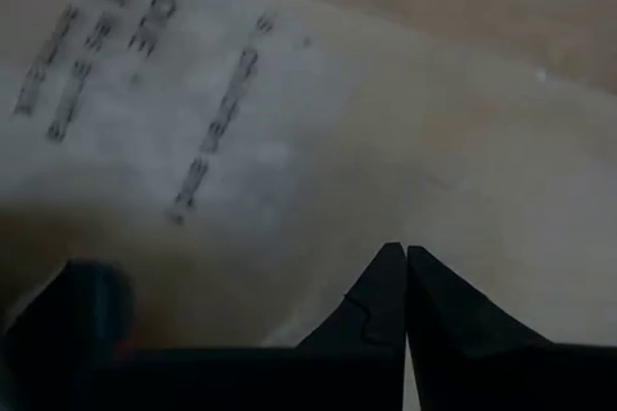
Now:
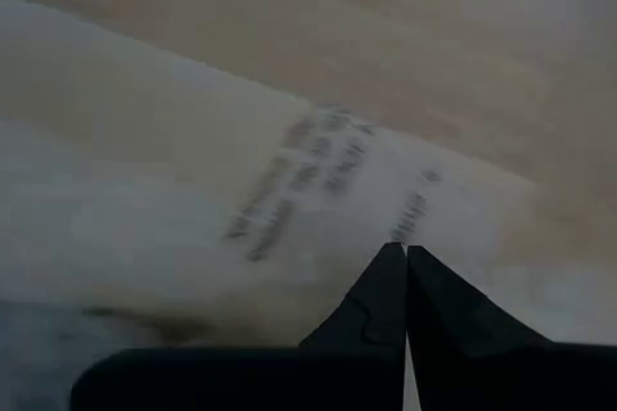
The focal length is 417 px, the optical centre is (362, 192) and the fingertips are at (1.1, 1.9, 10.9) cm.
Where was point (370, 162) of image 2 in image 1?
[187, 10]
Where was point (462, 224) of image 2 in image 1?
[306, 84]
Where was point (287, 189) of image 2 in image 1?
[83, 50]
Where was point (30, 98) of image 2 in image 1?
out of view
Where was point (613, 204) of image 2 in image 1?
[503, 54]
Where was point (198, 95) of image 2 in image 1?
out of view
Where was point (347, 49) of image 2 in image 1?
out of view
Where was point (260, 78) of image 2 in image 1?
out of view
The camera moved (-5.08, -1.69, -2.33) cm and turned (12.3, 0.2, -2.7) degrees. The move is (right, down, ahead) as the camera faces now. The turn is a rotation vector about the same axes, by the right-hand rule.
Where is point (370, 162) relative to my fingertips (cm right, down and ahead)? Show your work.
In image 1: (187, 10)
Lens distortion: small
Corrected for the turn = (187, 10) rotated by (-12.3, -0.2, 2.7) degrees = (203, 101)
Disparity in x = 203 - 370 = -167 px
Pixels from centre = 203 - 362 = -159 px
Depth = (focal length * move right - pixels from centre * move ahead) / disparity = (417 * (-5.08) - (-159) * (-2.33)) / (-167) = (-2118.36 - 370.47) / (-167) = -2488.83 / (-167) = 14.9 cm
Right of the camera = (x - centre x) * depth / focal length = (370 - 362) * 14.9 / 417 = 0.3 cm
Down from the camera = (y - centre y) * depth / focal length = (162 - 192) * 14.9 / 417 = -1.1 cm
Offset = (right, down, depth) - fingertips = (0.3, -1.1, 14.9) - (1.1, 1.9, 10.9) = (-0.8, -3.0, 4.0) cm
Would closing now pinch that exact spot? no
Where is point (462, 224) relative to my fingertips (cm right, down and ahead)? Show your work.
In image 1: (306, 84)
Lens distortion: small
Corrected for the turn = (306, 84) rotated by (-12.3, -0.2, 2.7) degrees = (309, 173)
Disparity in x = 309 - 462 = -153 px
Pixels from centre = 309 - 362 = -53 px
Depth = (focal length * move right - pixels from centre * move ahead) / disparity = (417 * (-5.08) - (-53) * (-2.33)) / (-153) = (-2118.36 - 123.49) / (-153) = -2241.85 / (-153) = 14.7 cm
Right of the camera = (x - centre x) * depth / focal length = (462 - 362) * 14.7 / 417 = 3.5 cm
Down from the camera = (y - centre y) * depth / focal length = (224 - 192) * 14.7 / 417 = 1.1 cm
Offset = (right, down, depth) - fingertips = (3.5, 1.1, 14.7) - (1.1, 1.9, 10.9) = (2.4, -0.8, 3.8) cm
Would closing now pinch that exact spot? no
